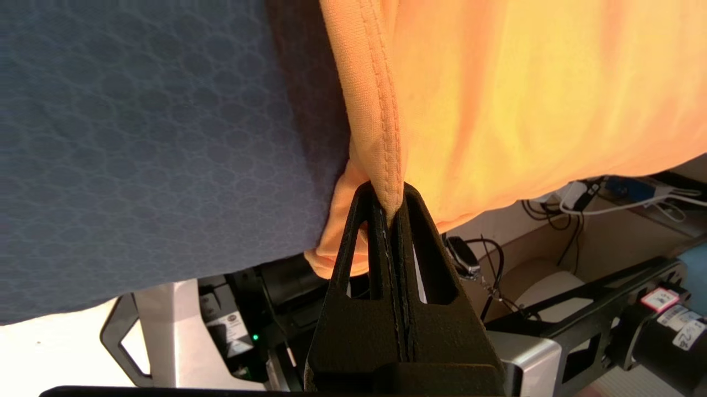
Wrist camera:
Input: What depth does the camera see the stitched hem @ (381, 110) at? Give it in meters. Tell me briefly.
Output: Along the camera's viewing axis, the stitched hem @ (381, 110) is 0.095 meters out.
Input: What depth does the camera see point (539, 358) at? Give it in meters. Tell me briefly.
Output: Along the camera's viewing axis, point (539, 358) is 0.338 meters out.
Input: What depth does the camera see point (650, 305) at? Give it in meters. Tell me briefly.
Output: Along the camera's viewing axis, point (650, 305) is 0.388 meters out.
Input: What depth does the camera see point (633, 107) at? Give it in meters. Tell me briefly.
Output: Along the camera's viewing axis, point (633, 107) is 0.183 meters out.
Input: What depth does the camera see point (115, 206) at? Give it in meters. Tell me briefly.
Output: Along the camera's viewing axis, point (115, 206) is 0.105 meters out.
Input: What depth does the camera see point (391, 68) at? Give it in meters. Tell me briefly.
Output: Along the camera's viewing axis, point (391, 68) is 0.091 meters out.
